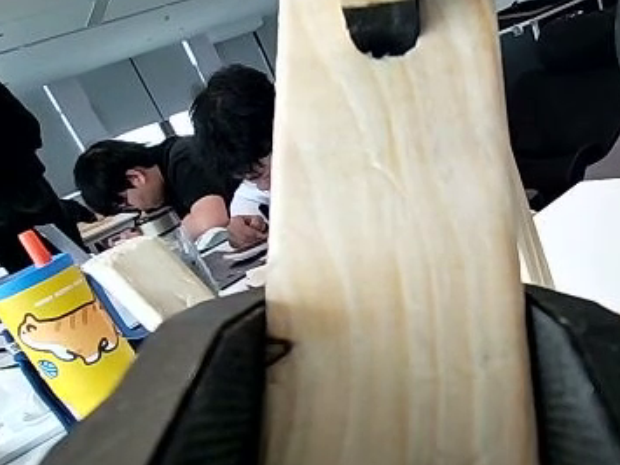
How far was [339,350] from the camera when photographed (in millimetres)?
78

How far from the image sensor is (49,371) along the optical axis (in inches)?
22.80

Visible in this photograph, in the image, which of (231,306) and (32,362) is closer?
(231,306)

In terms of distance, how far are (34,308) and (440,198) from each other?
0.56m

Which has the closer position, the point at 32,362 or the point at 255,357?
the point at 255,357

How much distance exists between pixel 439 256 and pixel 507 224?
0.01m

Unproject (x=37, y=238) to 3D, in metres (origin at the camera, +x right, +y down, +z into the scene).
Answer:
(-0.269, 0.008, 0.582)

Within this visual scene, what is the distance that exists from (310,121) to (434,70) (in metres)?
0.02

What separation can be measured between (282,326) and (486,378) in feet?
0.10

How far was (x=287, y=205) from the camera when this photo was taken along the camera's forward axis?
0.290 feet

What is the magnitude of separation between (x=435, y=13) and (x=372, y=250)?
0.04 meters

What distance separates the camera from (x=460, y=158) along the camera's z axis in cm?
8.4

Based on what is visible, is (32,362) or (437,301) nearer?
(437,301)

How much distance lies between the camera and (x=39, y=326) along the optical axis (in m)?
0.56

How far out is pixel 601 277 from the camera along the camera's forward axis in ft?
1.52

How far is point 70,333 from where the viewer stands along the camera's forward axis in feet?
1.87

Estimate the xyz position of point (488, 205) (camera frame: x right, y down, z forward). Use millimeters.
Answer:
(28, -4, 81)

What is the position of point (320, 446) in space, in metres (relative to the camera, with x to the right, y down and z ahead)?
(0.002, 0.031, 0.074)

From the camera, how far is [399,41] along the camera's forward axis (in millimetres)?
90

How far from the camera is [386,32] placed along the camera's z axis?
90mm
